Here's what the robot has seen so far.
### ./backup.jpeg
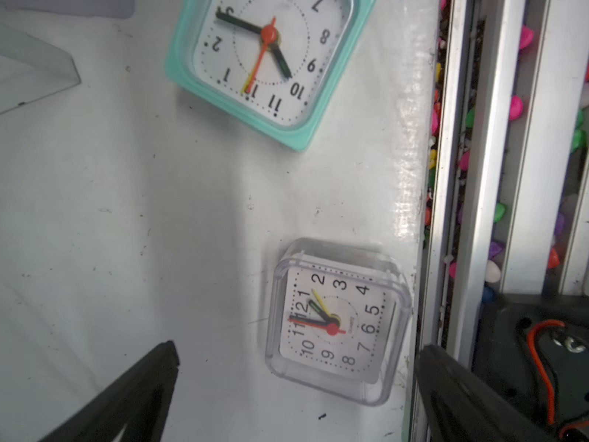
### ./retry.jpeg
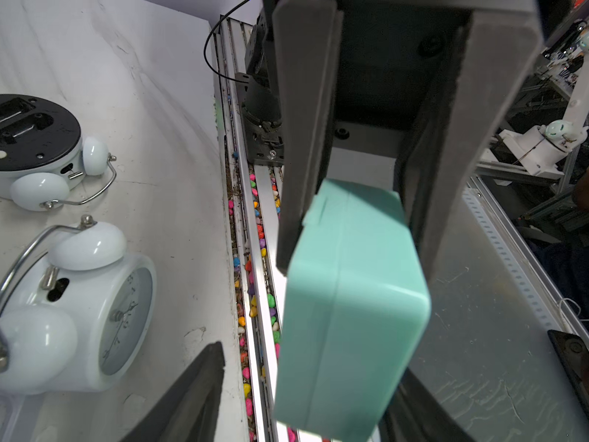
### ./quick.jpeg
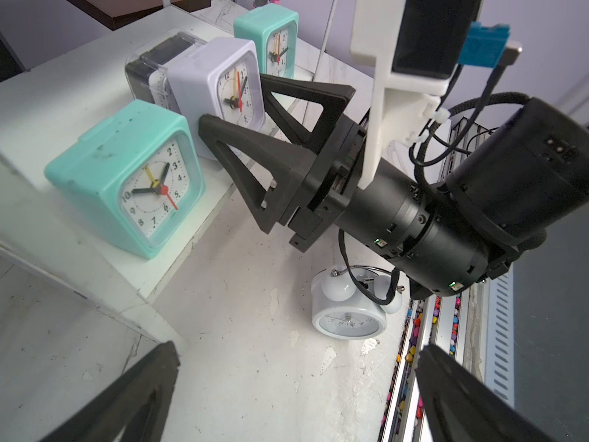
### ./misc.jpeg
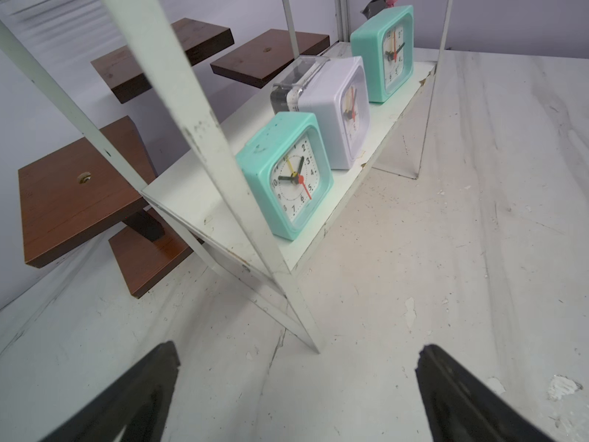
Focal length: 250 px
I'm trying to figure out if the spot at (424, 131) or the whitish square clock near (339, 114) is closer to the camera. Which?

The whitish square clock near (339, 114)

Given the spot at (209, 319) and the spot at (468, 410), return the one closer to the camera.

The spot at (468, 410)

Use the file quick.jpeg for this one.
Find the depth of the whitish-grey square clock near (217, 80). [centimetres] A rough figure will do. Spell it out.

Fifteen centimetres

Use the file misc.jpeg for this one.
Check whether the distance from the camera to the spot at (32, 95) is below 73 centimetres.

Yes

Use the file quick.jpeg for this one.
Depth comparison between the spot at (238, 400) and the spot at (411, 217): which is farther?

The spot at (238, 400)

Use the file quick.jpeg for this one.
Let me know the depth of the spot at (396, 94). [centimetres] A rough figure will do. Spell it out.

Eleven centimetres

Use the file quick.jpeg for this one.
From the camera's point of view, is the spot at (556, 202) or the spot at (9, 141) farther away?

The spot at (9, 141)

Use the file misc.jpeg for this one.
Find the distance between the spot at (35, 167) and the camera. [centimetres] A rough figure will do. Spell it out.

Thirty-three centimetres

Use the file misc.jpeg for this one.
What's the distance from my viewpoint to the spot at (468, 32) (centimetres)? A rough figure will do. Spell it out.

Fifty-eight centimetres

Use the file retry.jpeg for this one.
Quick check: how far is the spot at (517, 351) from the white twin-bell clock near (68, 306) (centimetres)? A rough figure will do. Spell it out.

Fifty-two centimetres

